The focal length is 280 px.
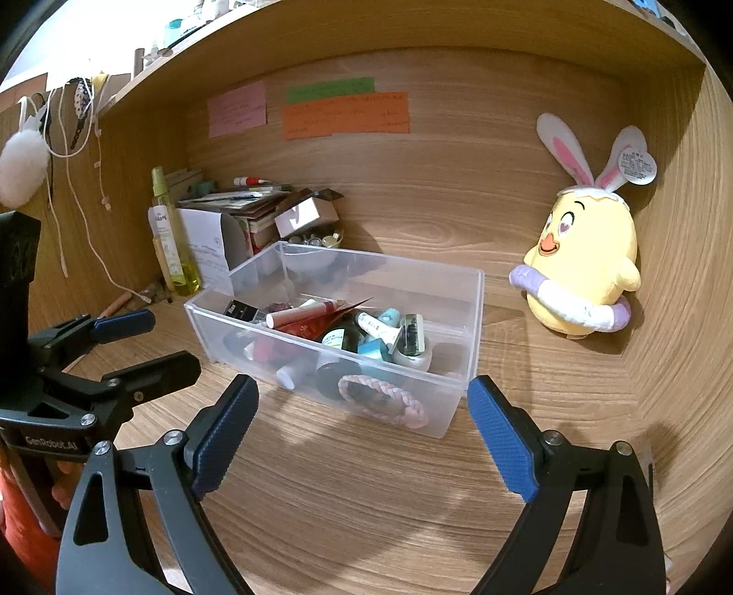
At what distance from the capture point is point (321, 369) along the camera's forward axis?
0.199 meters

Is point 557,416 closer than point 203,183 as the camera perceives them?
Yes

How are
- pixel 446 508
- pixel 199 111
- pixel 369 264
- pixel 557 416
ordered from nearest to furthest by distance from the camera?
pixel 446 508, pixel 557 416, pixel 369 264, pixel 199 111

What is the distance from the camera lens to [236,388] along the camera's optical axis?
9.8 cm

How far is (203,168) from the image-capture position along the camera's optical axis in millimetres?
473

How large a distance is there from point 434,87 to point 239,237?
35.2cm

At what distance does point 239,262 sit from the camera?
0.393 meters

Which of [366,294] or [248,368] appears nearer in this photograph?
[248,368]

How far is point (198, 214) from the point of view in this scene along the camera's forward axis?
345 millimetres

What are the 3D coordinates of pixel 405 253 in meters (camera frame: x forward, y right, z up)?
(0.440, 0.070, 0.079)

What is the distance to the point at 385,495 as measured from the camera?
161 mm

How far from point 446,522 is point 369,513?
0.170 feet

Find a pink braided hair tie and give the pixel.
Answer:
(390, 398)

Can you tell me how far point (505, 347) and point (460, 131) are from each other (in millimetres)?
285

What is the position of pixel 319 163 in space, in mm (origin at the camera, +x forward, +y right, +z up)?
(406, -66, 223)

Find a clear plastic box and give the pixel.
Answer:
(477,311)

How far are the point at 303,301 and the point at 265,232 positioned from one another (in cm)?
12.8

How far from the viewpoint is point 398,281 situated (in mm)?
314

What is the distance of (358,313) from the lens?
29.7 centimetres
